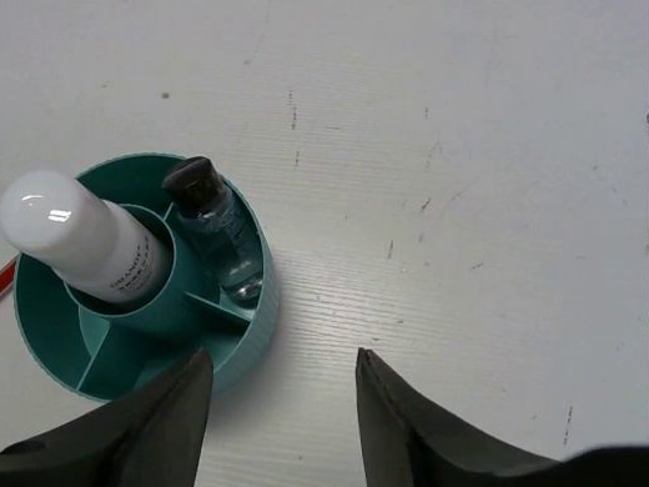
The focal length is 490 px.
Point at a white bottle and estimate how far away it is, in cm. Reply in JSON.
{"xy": [94, 244], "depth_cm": 20.4}
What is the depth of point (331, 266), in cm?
36.7
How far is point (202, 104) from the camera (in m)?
0.404
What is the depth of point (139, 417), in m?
0.091
